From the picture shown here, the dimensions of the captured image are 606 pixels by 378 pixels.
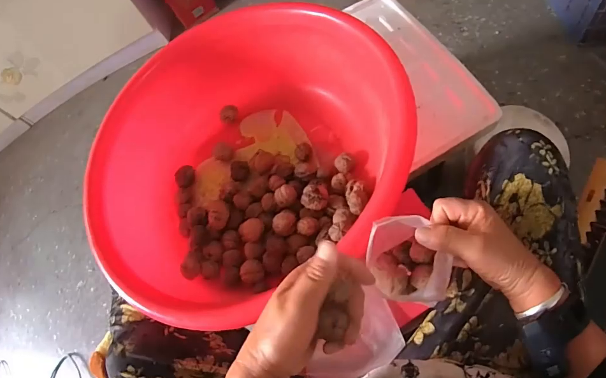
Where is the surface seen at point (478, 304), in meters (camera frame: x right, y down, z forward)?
(0.192, 0.127, 0.387)

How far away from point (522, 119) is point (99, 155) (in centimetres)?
82.5

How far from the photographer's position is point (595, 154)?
0.763m

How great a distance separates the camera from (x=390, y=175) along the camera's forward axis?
16.32 inches

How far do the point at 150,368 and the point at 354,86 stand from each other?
487 millimetres

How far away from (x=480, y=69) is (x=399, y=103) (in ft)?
2.192

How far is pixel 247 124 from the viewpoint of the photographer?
2.271ft

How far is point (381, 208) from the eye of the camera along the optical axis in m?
0.404

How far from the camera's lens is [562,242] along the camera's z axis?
0.361 m

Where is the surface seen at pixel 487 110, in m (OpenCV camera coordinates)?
(0.306, -0.144, 0.609)

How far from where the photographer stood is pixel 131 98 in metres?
0.604

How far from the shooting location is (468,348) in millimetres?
368

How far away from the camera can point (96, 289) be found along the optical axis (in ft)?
3.718

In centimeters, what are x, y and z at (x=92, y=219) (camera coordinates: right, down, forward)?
(-32.2, 3.2, 53.4)

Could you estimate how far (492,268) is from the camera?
32.8 cm
